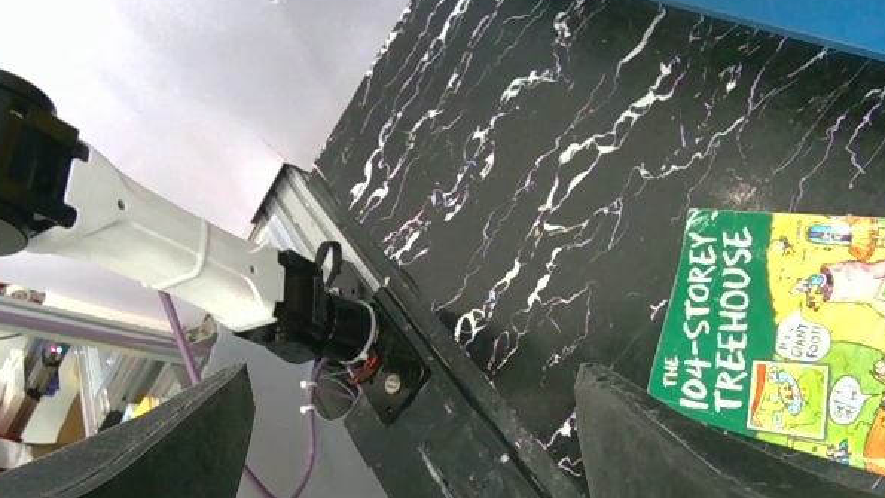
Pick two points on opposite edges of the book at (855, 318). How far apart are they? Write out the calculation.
Physical span ≈ 12.9 cm
Edges: (848, 464), (860, 217)
Span in pixels = √((860 − 848)² + (464 − 217)²) = 247 px
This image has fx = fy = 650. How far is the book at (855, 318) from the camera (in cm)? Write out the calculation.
Distance = focal length × physical span ÷ span in pixels = 650 × 12.9 ÷ 247 = 33.9 cm
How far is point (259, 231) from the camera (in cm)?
89.0
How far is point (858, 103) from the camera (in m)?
0.384
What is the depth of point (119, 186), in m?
0.411
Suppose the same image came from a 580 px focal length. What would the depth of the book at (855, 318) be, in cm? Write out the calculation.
Distance = focal length × physical span ÷ span in pixels = 580 × 12.9 ÷ 247 = 30.3 cm
